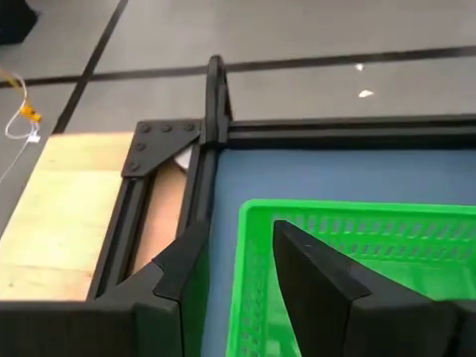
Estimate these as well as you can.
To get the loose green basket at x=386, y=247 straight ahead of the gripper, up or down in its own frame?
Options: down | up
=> down
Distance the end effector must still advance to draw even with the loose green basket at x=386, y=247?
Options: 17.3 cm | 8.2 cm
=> 8.2 cm
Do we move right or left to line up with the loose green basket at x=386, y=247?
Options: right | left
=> right
